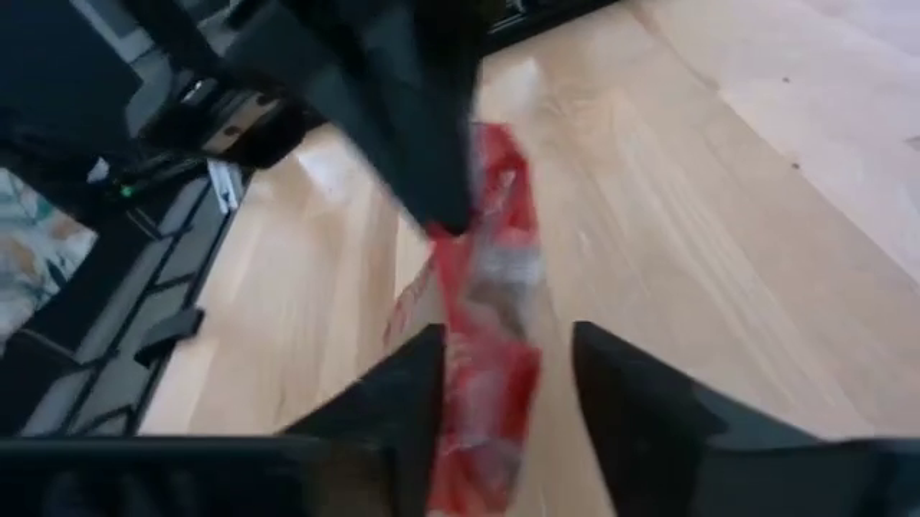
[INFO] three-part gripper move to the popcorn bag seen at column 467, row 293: Left 0.01 m, up 0.01 m, forward 0.01 m
